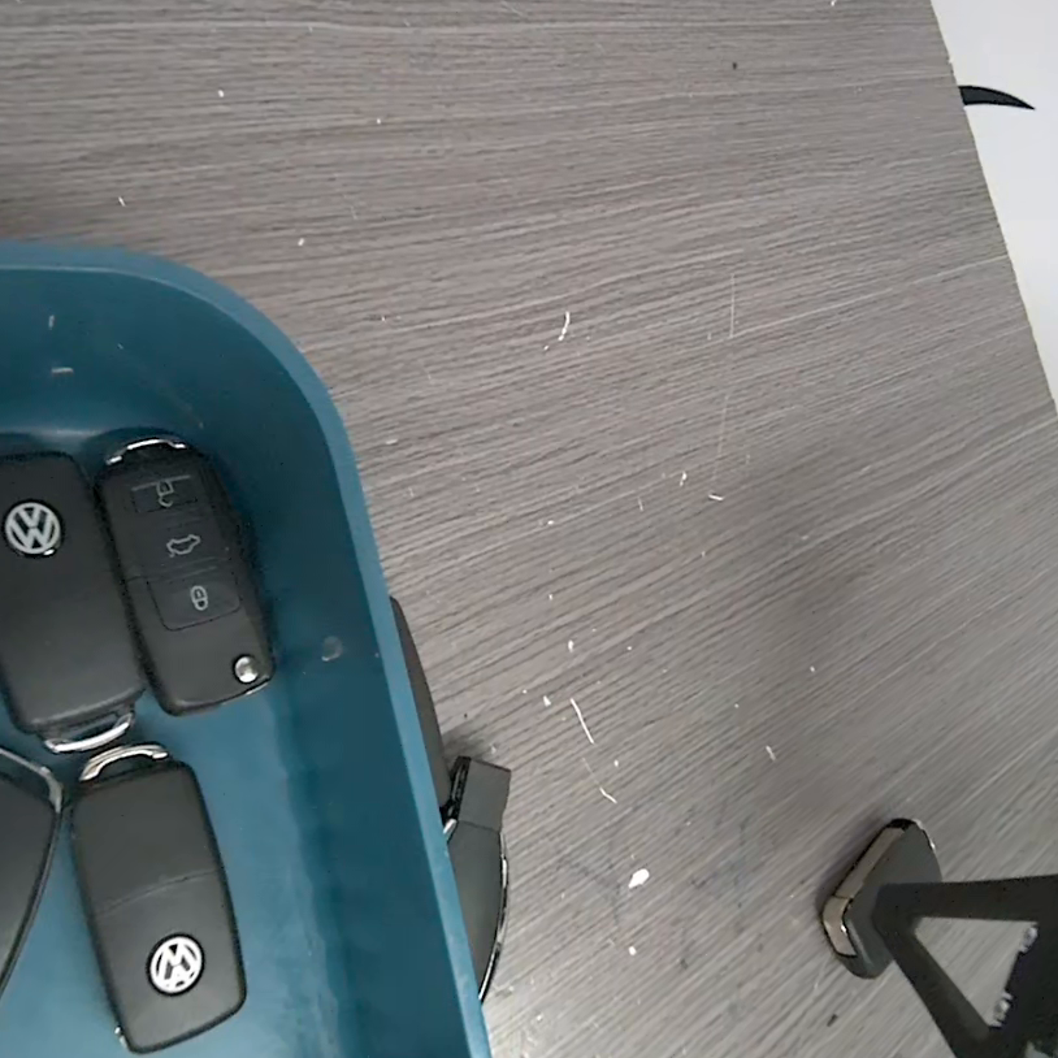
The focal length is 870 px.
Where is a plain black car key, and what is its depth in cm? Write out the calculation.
Location: (154, 881)
Endpoints: (87, 911), (224, 876)
Apparent span = √((224 - 87)² + (911 - 876)²) = 141 px
Actual span ≈ 3.3 cm
Depth = focal length · actual span / apparent span = 870 · 3.3 / 141 = 20.4 cm
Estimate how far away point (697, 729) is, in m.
0.338
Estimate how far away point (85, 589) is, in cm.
21.2
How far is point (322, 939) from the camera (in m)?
0.246
